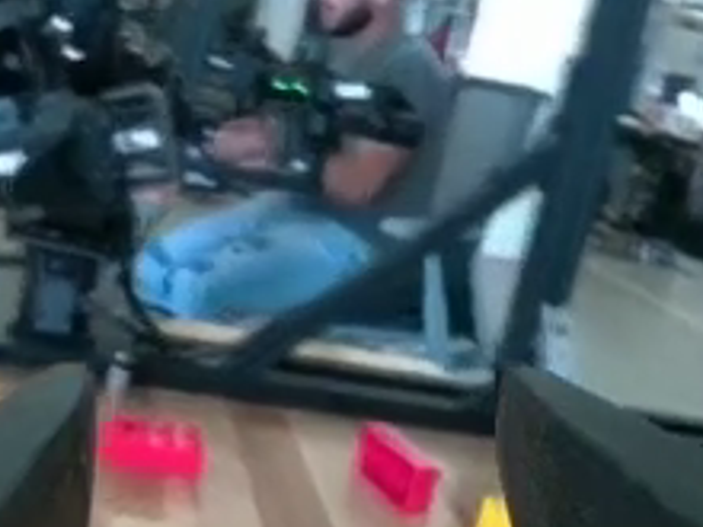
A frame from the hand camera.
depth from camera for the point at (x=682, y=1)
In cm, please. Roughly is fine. Around 457 centimetres.
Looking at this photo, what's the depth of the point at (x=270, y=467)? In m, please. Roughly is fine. About 0.67 metres from the camera.
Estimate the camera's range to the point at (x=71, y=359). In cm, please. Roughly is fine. That's 73 centimetres.
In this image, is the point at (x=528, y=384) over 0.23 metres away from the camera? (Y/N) N
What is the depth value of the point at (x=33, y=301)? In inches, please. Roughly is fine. Roughly 29 inches from the viewpoint.
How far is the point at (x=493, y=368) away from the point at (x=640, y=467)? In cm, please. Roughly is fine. approx 77 centimetres
